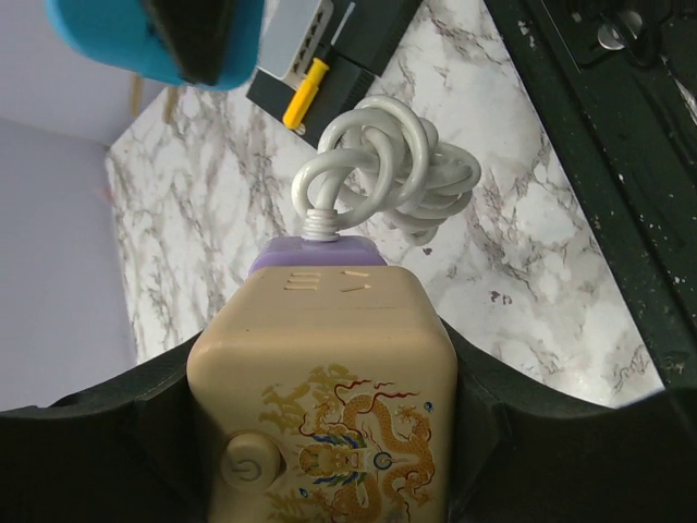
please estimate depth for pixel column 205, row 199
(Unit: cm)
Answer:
~63.9 cm
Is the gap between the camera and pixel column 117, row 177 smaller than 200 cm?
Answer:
yep
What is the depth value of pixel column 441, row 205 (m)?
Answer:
~0.199 m
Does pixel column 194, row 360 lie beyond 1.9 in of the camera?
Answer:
yep
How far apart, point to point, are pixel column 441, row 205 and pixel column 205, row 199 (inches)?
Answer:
~20.4 in
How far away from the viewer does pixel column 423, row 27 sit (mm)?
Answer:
~444 mm
